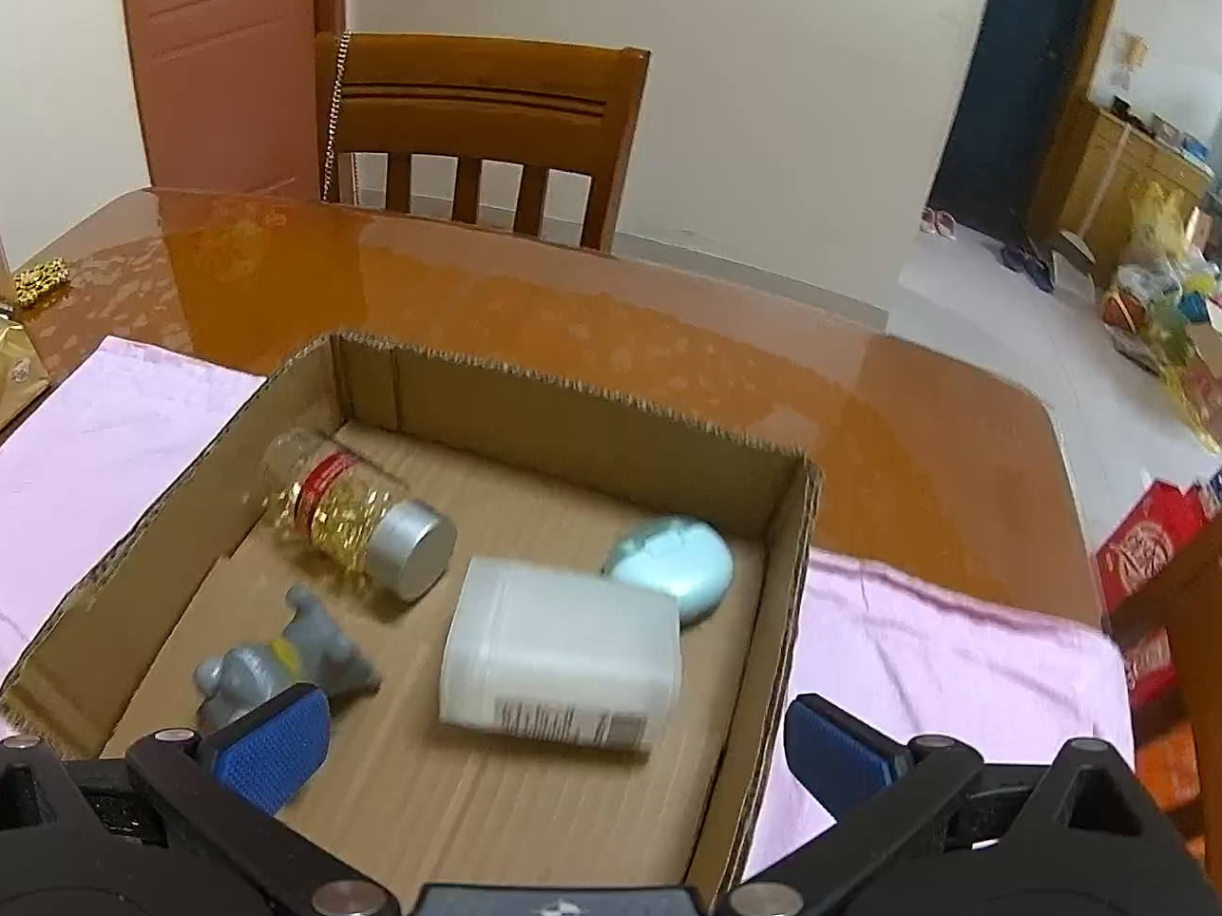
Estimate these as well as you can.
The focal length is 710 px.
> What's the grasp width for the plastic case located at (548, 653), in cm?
approximately 8 centimetres
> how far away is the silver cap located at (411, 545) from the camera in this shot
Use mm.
approximately 277 millimetres
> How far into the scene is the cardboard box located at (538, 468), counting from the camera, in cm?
approximately 36 centimetres
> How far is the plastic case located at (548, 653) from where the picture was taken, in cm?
approximately 24 centimetres
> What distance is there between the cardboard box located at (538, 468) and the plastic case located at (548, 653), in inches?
approximately 6 inches
